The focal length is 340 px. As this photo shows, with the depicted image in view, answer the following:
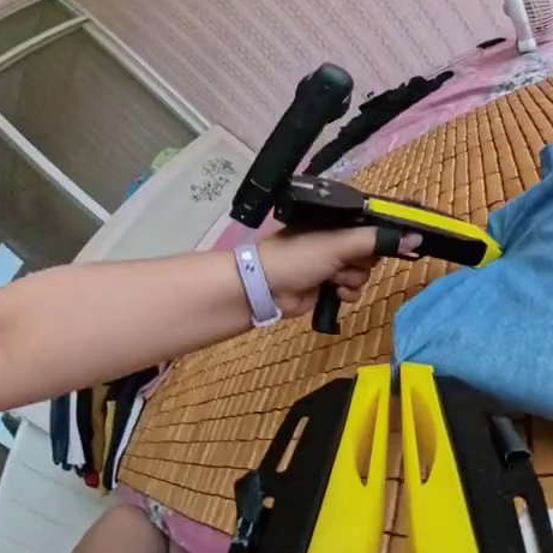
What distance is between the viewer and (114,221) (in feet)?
5.328

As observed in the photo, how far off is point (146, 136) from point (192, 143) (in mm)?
381

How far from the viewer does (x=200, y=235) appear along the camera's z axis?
1840 millimetres

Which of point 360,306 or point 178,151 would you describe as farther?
point 178,151

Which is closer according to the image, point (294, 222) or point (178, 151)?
point (294, 222)

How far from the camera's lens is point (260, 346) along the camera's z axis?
56.4 centimetres

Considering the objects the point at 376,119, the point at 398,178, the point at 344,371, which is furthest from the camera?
the point at 376,119

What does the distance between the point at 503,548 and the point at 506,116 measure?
2.169ft

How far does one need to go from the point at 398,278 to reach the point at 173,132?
7.194ft

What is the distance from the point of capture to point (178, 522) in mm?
434

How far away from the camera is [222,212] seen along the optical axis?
1955mm

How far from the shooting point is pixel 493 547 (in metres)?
0.039

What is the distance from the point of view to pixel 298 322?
0.518m

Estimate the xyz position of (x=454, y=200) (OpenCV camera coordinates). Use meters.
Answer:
(0.225, -0.111, 0.408)

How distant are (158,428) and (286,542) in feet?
2.724

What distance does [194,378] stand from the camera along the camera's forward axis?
75.2 centimetres

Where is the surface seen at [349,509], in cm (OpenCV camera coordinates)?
(1.3, 4.8, 5.9)

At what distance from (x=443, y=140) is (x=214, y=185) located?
5.130 feet

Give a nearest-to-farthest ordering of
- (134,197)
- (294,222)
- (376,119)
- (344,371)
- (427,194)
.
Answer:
(294,222) < (344,371) < (427,194) < (376,119) < (134,197)

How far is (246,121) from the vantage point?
82.63 inches

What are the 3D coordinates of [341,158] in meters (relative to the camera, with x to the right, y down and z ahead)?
(0.201, -0.413, 1.160)

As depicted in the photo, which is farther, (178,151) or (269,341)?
(178,151)

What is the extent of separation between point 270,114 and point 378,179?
1.544 metres
